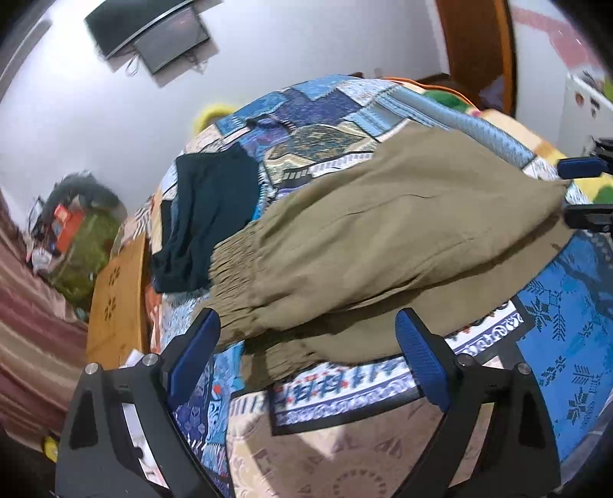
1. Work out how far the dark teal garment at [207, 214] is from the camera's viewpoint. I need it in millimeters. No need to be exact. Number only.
422
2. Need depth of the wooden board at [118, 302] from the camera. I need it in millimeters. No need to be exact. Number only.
490
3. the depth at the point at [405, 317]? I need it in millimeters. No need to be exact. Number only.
95
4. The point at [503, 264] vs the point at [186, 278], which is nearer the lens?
point at [503, 264]
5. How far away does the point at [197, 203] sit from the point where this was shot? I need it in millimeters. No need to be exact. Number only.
435
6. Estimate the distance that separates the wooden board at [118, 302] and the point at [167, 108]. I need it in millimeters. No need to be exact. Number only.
1180
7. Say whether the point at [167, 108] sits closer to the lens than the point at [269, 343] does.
no
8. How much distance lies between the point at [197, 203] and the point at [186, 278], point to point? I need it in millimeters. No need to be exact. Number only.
161
